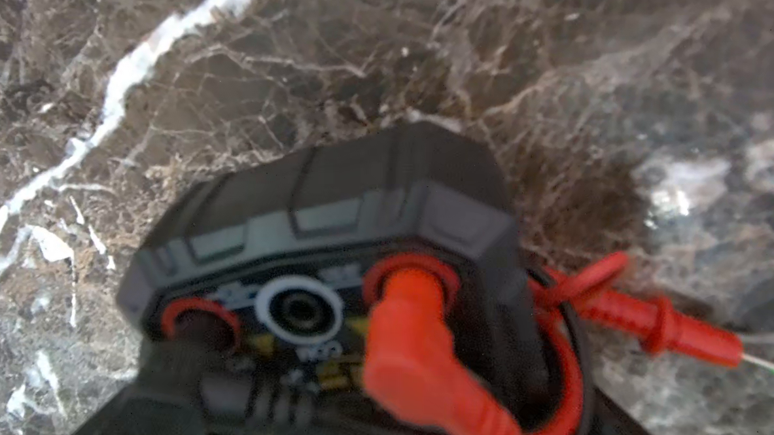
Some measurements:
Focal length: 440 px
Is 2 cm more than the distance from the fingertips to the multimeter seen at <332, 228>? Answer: No.
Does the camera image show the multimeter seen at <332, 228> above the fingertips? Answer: Yes.
